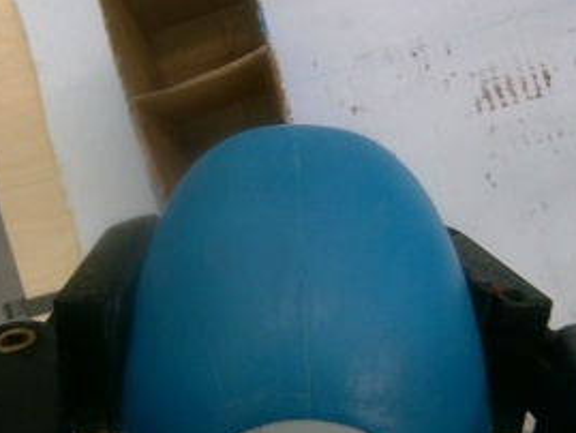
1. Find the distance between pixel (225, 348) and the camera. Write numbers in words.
six centimetres
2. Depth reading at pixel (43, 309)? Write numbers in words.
forty-nine centimetres
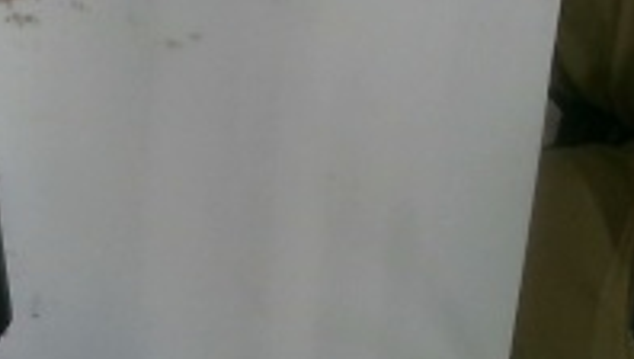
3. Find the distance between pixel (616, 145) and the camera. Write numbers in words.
forty-eight centimetres
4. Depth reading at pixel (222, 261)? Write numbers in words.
thirty-two centimetres
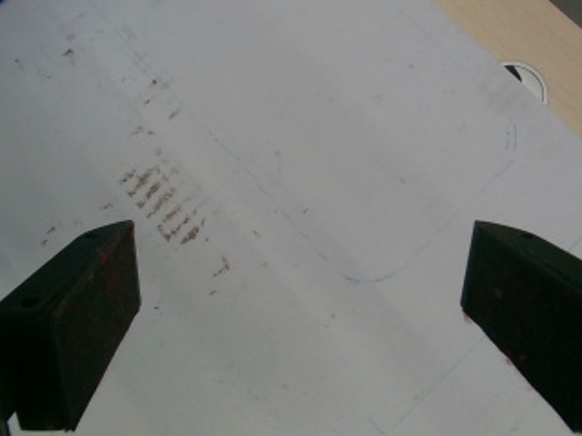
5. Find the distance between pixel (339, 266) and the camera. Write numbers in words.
thirty centimetres
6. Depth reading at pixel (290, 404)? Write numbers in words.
twenty-eight centimetres
